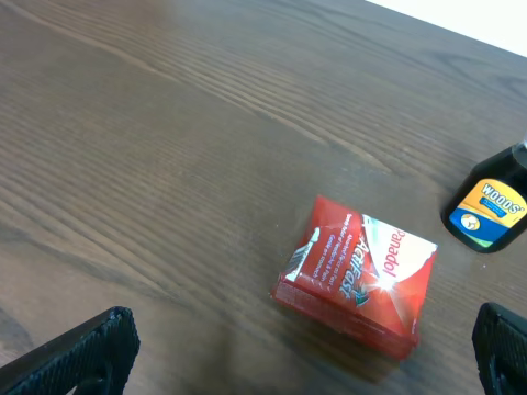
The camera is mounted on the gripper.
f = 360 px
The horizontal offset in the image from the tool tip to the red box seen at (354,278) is 0.033 m to the right.
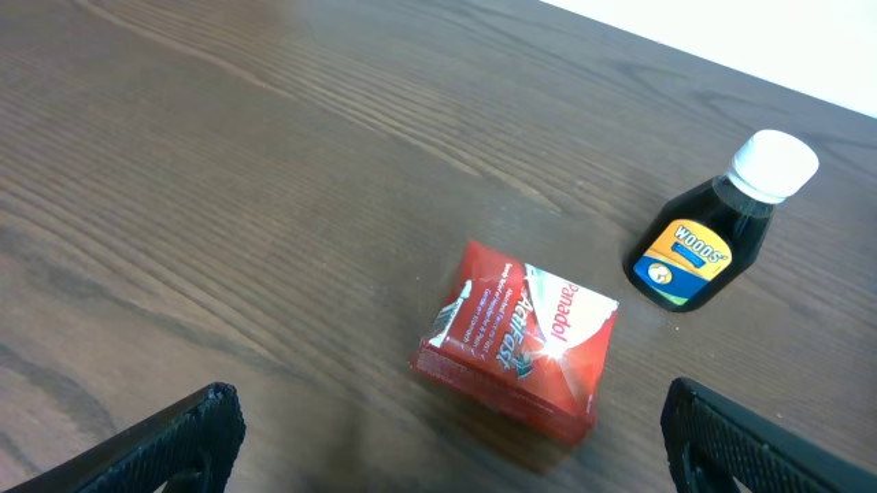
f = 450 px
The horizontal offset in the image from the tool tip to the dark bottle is 0.136 m to the right.
